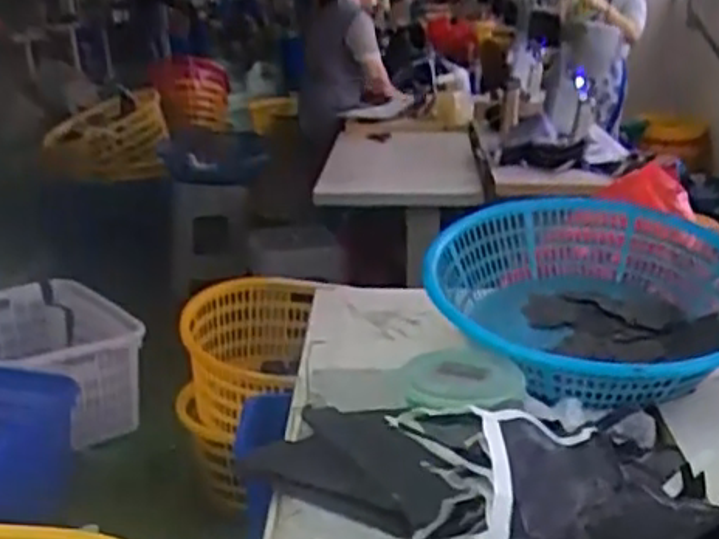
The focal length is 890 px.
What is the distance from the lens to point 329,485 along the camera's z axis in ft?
3.720

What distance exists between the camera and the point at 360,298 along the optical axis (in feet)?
6.763

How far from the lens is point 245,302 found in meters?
2.588

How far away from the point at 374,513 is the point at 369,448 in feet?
0.359

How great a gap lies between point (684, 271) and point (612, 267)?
0.541 feet

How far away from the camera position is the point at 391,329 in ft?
5.853

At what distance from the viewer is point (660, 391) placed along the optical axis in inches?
50.69

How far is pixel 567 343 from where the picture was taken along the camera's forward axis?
5.016 feet

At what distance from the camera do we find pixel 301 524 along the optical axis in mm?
1093

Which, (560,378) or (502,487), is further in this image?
(560,378)

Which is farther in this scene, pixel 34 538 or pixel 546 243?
pixel 546 243

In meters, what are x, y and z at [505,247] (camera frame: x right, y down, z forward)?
(0.288, -0.044, 1.743)

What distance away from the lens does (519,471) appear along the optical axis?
0.729 meters

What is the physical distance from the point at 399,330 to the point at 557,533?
1.087m

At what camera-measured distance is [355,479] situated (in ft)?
3.706

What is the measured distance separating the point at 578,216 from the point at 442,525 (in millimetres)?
1021

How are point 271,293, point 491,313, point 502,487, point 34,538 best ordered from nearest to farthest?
point 502,487
point 34,538
point 491,313
point 271,293

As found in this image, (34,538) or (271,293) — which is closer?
(34,538)

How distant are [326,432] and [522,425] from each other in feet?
1.554

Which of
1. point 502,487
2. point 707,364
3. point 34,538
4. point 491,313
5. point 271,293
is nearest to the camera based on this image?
point 502,487

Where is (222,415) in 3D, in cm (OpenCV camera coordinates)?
(-35.0, 37.6, 229.9)

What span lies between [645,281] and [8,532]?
120.0 cm

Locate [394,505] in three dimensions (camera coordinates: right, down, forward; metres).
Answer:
(0.042, 0.285, 1.064)
